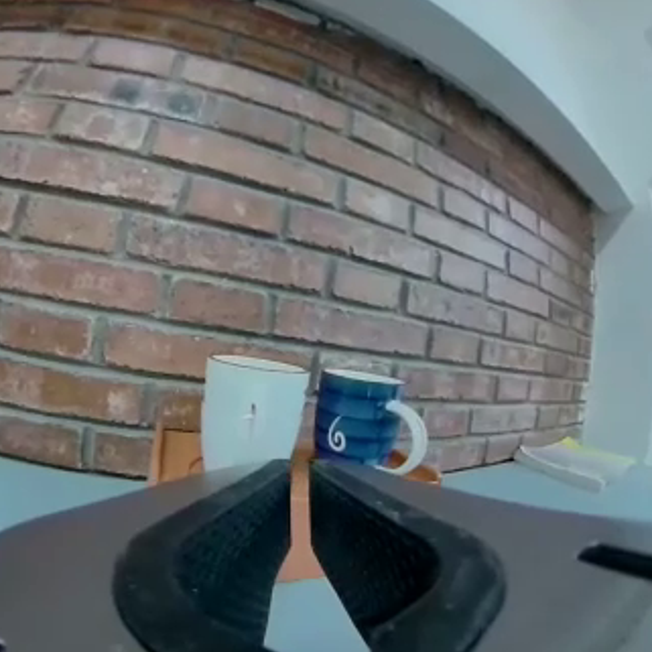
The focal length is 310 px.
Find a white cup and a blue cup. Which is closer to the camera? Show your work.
White cup: pixel (252, 411), depth ~ 18.3 cm
Blue cup: pixel (360, 411), depth ~ 22.4 cm
Depths: 18.3 < 22.4
Closer to the camera: white cup
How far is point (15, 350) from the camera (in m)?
0.255
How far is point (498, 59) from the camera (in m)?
0.342
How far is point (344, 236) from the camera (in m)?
0.379
